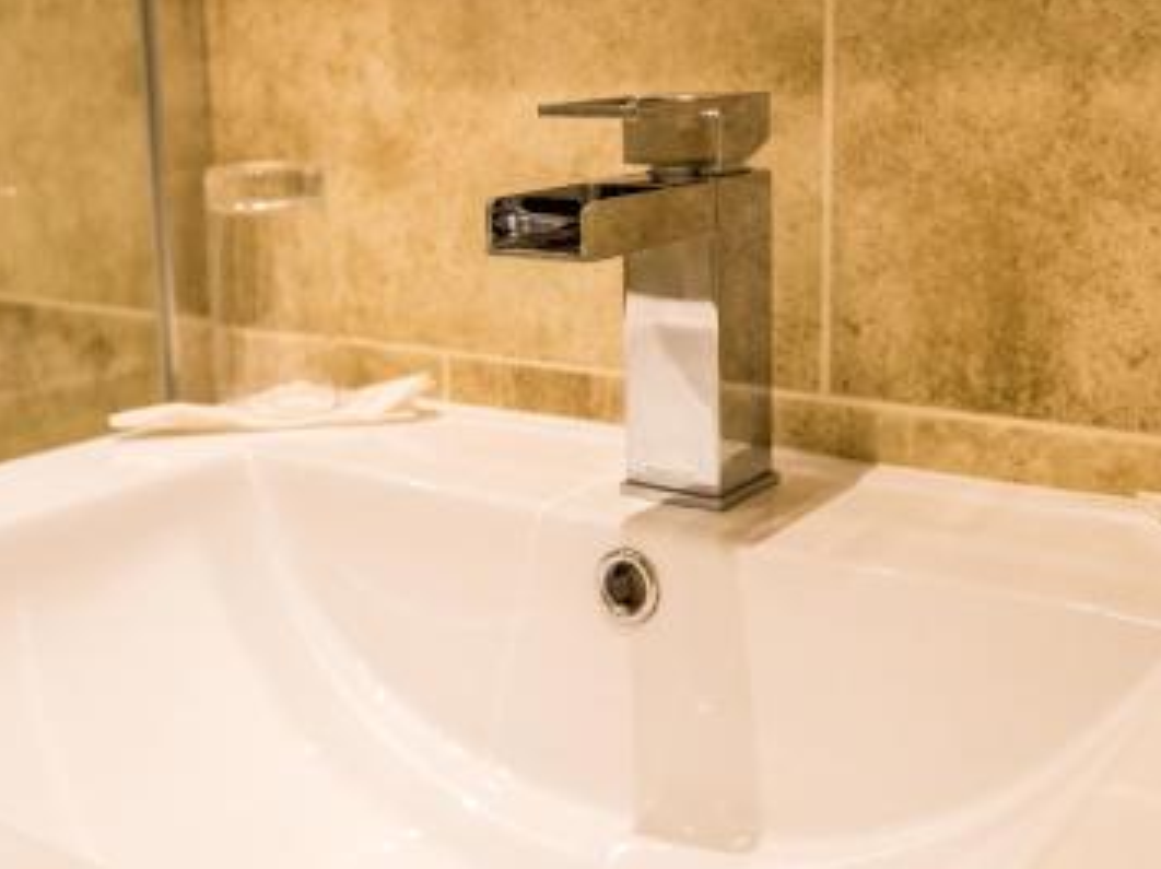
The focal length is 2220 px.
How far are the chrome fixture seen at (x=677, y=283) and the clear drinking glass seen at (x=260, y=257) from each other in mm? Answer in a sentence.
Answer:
It comes to 288 mm.
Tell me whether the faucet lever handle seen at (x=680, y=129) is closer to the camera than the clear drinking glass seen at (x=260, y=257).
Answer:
Yes.
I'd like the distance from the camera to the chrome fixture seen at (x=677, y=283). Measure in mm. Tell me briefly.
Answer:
About 817 mm.
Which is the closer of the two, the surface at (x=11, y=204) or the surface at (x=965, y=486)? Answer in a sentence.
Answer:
The surface at (x=965, y=486) is nearer.
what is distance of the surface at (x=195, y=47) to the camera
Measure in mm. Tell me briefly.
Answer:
Looks like 1054 mm.
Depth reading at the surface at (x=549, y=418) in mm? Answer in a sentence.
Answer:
It's 951 mm away.
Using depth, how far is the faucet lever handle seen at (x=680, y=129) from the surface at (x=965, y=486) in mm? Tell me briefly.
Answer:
roughly 173 mm
